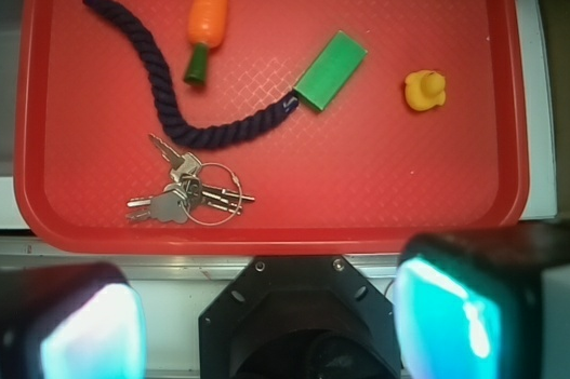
[INFO] the green block at pixel [331, 71] max extent: 6 cm
[INFO] the green block at pixel [331, 71] measured width: 3 cm
[INFO] the tray at pixel [267, 234] depth estimate: 27 cm
[INFO] the green block at pixel [331, 71] observed depth: 28 cm
